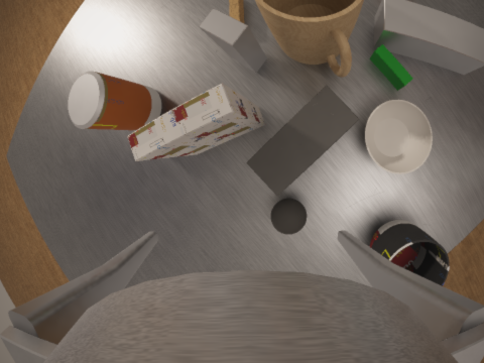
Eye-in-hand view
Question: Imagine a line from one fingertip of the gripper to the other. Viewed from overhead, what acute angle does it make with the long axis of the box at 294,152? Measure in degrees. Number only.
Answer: 44

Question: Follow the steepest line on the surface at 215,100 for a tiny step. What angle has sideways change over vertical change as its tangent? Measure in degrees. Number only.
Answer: 90

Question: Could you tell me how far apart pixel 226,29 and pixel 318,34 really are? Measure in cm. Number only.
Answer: 8.3

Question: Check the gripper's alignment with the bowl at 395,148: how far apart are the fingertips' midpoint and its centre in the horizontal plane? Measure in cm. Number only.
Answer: 14.9

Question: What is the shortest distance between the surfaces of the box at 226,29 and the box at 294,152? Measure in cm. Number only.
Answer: 7.9

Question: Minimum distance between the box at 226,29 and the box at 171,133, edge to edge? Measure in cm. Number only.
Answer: 4.4

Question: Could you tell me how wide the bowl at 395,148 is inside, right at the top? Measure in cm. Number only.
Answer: 7.8

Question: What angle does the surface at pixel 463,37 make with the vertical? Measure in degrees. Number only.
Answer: 90

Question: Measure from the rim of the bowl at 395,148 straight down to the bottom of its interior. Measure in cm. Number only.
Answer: 3.1

